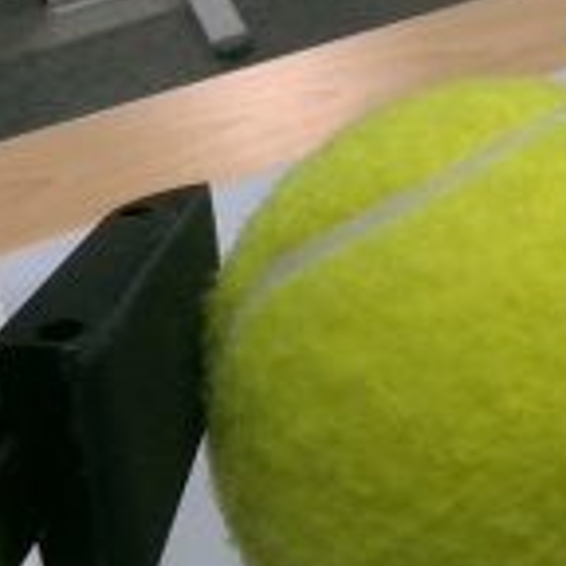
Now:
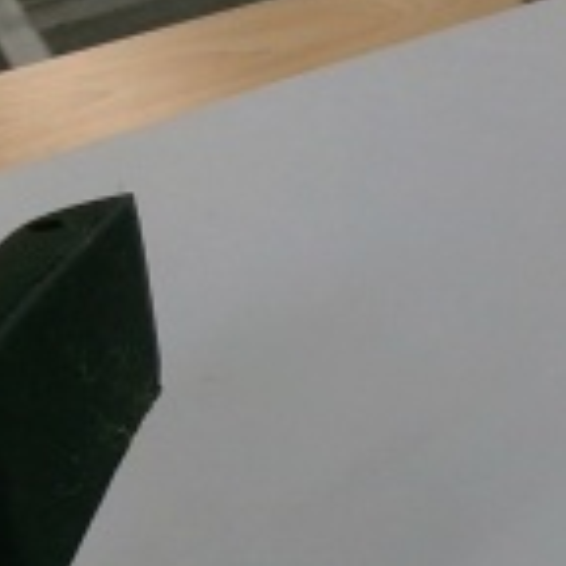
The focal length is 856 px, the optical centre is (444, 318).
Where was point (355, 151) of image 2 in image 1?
out of view
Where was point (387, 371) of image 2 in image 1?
out of view
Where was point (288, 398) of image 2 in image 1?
hidden
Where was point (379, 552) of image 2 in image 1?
out of view
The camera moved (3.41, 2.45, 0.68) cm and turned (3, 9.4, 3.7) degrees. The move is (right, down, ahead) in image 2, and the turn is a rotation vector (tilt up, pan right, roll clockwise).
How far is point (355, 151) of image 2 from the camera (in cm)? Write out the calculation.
In image 1: out of view, so can't triangulate
Depth ≈ 37.1 cm
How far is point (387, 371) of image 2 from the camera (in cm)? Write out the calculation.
In image 1: out of view, so can't triangulate
Depth ≈ 29.5 cm
